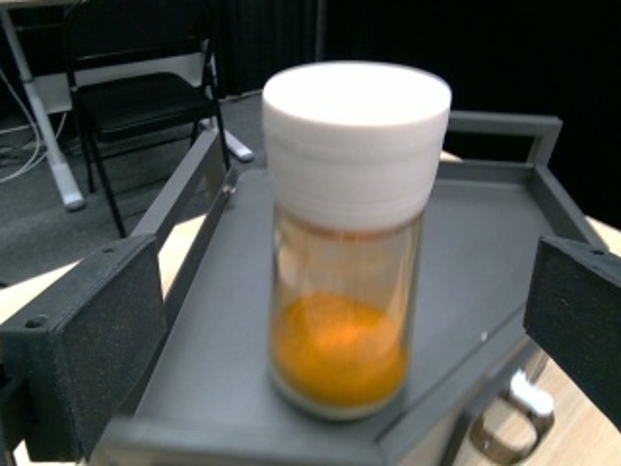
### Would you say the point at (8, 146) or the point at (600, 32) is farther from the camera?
That would be the point at (8, 146).

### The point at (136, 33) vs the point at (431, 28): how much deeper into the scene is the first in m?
By about 0.6 m.

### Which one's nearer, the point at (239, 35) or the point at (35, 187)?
The nearer one is the point at (35, 187).

